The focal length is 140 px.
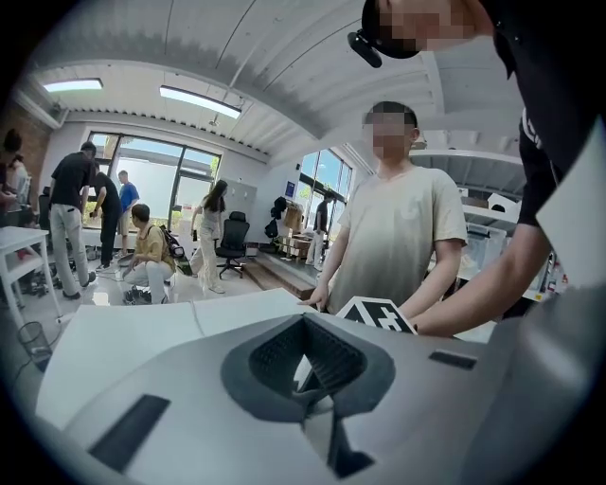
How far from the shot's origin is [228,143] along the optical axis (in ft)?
9.040

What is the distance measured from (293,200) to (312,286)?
3013 mm

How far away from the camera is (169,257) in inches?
50.79

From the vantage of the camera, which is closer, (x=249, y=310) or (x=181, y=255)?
(x=249, y=310)

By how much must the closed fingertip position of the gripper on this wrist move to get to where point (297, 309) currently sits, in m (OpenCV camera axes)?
(-0.025, 0.200, 0.416)

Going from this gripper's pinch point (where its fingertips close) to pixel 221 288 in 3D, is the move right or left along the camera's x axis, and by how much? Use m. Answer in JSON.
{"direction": "left", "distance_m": 1.167}

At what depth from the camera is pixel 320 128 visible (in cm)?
212.0

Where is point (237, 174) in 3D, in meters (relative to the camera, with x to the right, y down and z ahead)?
(-1.610, -1.721, 3.172)

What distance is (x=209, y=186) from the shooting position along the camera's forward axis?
302.3 centimetres

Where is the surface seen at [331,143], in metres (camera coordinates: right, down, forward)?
(0.506, -1.718, 2.122)

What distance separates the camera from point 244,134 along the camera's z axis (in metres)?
2.588

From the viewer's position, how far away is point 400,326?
0.389 ft

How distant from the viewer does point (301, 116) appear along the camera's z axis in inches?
72.58

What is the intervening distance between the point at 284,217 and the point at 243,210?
1309 millimetres

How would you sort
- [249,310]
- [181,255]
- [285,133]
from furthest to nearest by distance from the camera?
[285,133] → [181,255] → [249,310]

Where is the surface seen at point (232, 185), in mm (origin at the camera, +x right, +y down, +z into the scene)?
(-1510, -1279, 2800)

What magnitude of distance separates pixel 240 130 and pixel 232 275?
2997mm

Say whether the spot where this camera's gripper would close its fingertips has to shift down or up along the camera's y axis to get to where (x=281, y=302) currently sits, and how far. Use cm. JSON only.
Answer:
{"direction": "down", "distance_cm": 18.2}

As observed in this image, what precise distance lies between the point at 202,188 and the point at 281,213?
2.184 m

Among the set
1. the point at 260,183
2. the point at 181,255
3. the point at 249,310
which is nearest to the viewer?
the point at 249,310

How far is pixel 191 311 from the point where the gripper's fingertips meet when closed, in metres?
0.457

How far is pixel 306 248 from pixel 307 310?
2.834 m

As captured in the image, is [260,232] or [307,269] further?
[260,232]

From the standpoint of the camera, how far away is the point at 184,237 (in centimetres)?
235.9

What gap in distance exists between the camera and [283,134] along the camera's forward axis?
2.504 m

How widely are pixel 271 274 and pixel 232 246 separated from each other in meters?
0.918

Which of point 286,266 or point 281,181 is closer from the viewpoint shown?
point 286,266
